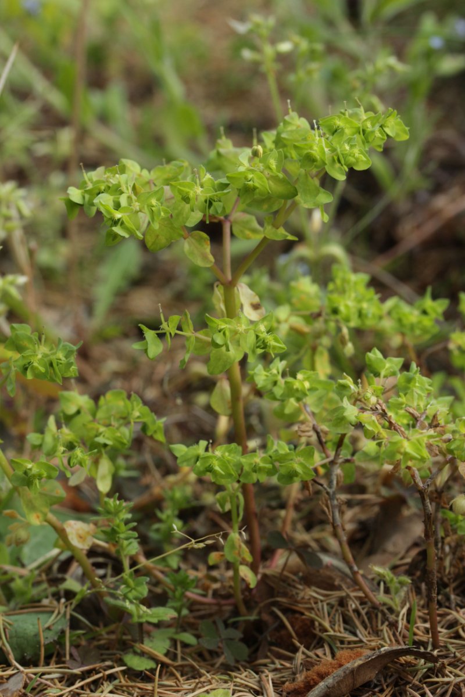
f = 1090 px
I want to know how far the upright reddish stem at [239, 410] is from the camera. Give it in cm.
roughly 34.5 centimetres
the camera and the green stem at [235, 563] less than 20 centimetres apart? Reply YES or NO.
NO
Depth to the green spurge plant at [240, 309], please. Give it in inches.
roughly 12.8 inches
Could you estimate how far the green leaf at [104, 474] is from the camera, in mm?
roughly 341 millimetres
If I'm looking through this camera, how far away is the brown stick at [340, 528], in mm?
roughly 336 millimetres
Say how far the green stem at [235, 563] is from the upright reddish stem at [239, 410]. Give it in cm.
roughly 4.8 centimetres
